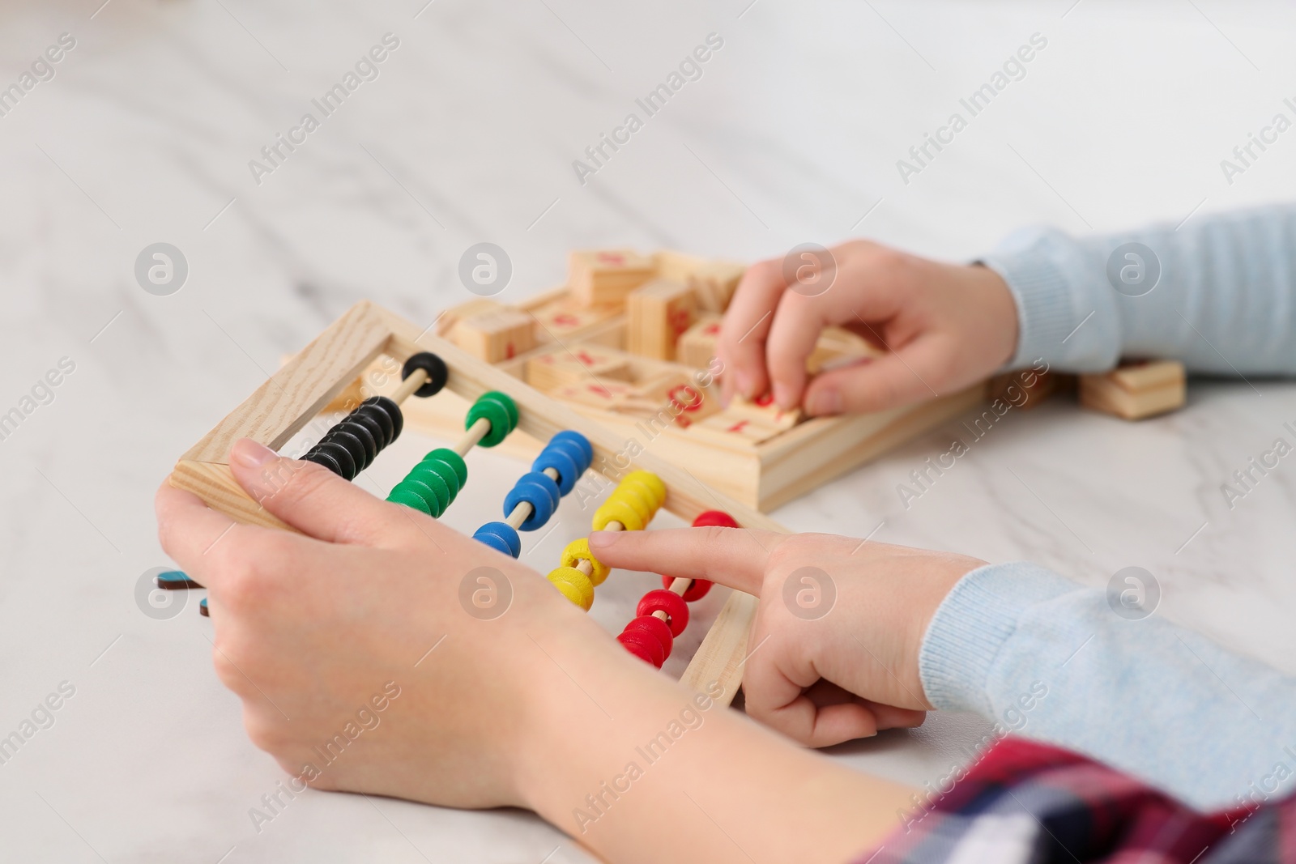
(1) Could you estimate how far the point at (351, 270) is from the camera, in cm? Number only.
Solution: 84.3
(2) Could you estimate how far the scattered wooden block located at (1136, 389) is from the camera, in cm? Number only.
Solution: 71.2
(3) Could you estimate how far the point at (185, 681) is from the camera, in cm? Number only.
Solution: 51.7
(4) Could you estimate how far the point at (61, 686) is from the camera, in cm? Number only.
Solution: 51.1
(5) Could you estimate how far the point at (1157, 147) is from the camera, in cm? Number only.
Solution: 97.8
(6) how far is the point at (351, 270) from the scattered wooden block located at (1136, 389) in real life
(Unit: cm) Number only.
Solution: 36.5
